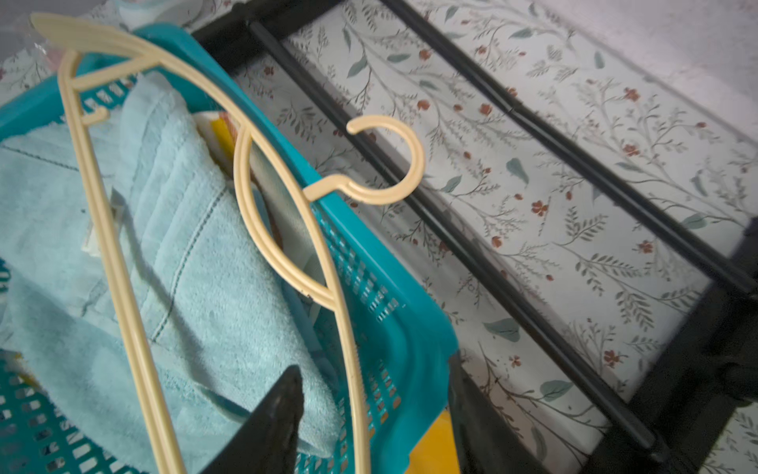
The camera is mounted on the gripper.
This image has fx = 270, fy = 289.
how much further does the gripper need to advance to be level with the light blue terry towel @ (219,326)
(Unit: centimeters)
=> Around 5.0 cm.
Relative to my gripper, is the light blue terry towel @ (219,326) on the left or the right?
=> Left.
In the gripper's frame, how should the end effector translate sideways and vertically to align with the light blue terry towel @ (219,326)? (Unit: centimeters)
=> 9.1 cm left / 2.5 cm down.
